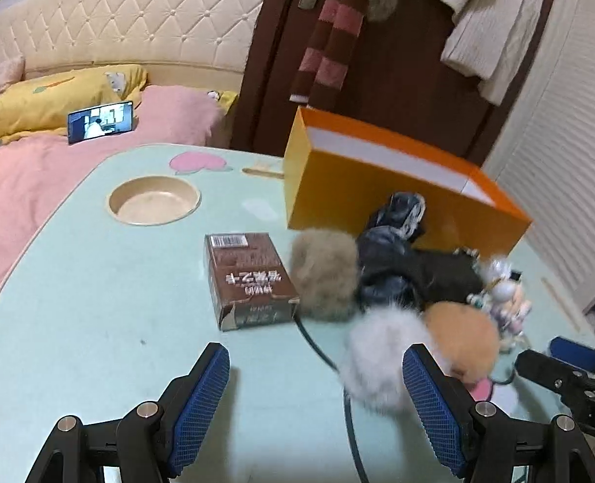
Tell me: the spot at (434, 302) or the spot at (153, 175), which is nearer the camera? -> the spot at (434, 302)
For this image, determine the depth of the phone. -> roughly 0.510 meters
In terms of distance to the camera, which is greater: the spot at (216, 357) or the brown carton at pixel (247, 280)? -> the brown carton at pixel (247, 280)
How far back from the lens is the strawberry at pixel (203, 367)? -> I can't tell, because I don't see any strawberry.
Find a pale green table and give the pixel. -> (86, 314)
